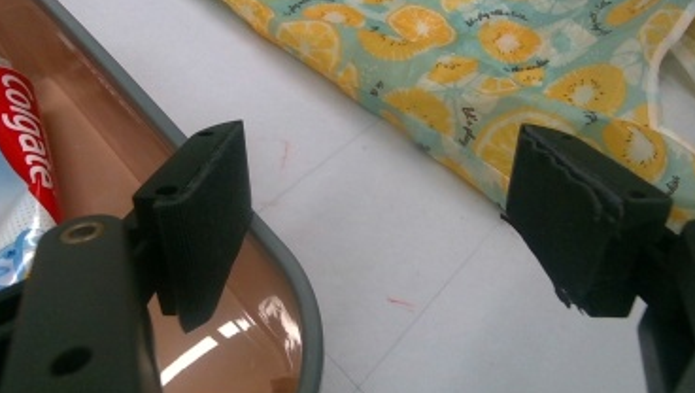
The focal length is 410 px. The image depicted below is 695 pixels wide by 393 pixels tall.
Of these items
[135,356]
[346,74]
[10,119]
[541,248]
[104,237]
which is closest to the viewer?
[135,356]

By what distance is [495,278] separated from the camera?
20.2 centimetres

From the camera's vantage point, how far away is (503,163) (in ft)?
0.70

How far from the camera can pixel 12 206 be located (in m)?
0.16

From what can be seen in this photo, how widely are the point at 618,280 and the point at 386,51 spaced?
0.652 feet

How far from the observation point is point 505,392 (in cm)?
17.6

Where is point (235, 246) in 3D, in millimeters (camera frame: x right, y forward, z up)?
(-28, 101, -12)

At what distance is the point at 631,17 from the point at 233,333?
0.31 meters

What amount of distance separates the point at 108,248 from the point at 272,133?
172mm

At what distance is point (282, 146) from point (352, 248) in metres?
0.07

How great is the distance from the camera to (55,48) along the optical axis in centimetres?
20.5

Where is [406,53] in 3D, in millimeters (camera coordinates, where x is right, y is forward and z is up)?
(37, 250, 88)

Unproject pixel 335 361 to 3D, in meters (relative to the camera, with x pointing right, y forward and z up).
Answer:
(-0.005, 0.176, -0.070)

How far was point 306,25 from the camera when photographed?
10.40 inches

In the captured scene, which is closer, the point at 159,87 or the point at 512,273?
the point at 512,273

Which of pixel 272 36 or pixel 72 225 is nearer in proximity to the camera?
pixel 72 225

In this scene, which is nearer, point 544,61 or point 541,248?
point 541,248

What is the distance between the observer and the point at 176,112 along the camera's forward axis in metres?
0.24

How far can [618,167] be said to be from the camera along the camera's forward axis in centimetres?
8.6

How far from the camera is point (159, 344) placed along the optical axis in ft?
0.56

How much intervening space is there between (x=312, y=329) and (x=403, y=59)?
0.605 feet

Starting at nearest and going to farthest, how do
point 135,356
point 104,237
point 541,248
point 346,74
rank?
point 135,356 < point 104,237 < point 541,248 < point 346,74

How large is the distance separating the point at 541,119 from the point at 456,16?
0.434ft
